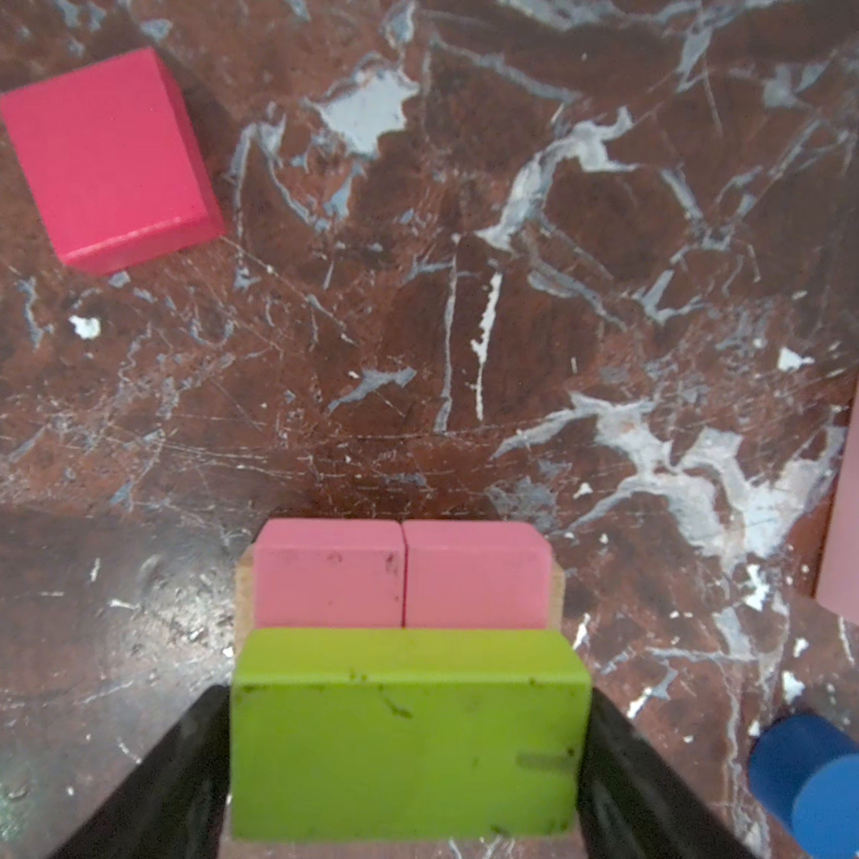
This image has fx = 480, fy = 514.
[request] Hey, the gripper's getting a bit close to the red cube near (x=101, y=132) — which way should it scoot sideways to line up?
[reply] Left.
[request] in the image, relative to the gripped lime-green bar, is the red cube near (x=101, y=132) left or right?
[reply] Left.
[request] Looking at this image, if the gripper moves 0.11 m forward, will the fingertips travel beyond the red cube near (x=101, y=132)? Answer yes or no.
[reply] Yes.
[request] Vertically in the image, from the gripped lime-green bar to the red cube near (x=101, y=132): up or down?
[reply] Up.
